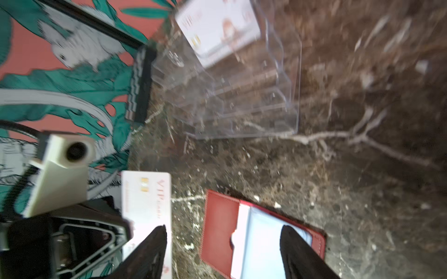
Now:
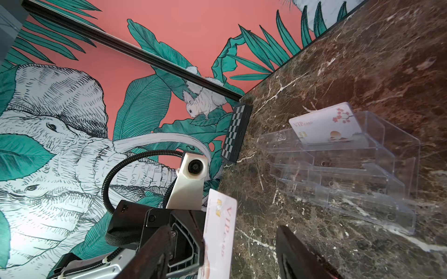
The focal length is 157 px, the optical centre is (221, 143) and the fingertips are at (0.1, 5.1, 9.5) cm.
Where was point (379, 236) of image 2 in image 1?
[273, 146]
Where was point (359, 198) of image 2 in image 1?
[257, 116]
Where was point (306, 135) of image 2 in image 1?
[199, 40]
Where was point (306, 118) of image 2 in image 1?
[194, 8]
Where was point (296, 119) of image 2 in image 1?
[183, 14]
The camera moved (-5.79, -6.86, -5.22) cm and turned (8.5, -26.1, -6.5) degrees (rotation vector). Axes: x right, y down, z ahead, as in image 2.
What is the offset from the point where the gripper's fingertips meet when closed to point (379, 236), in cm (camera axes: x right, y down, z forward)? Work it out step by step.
Same point in image 1: (273, 146)
Lens distortion: small, but non-square pixels can throw off triangulation
Depth by eye ≈ 19.7 cm
Right of the camera ≈ 20.0 cm
Down from the camera ≈ 11.0 cm
From the fingertips = (right, down, depth) - fingertips = (20.0, 11.0, 19.7) - (0.1, 5.1, 9.5) = (19.9, 5.9, 10.2) cm
If I closed now, would that point be between the fingertips? no
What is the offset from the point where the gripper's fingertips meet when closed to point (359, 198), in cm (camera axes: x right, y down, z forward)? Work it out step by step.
Same point in image 1: (257, 116)
Lens distortion: small, but non-square pixels can throw off triangulation
Depth by eye ≈ 22.7 cm
Right of the camera ≈ 20.1 cm
Down from the camera ≈ 7.5 cm
From the fingertips = (right, down, depth) - fingertips = (20.1, 7.5, 22.7) - (0.1, 5.1, 9.5) = (20.0, 2.4, 13.2) cm
If I closed now, would that point be between the fingertips? no
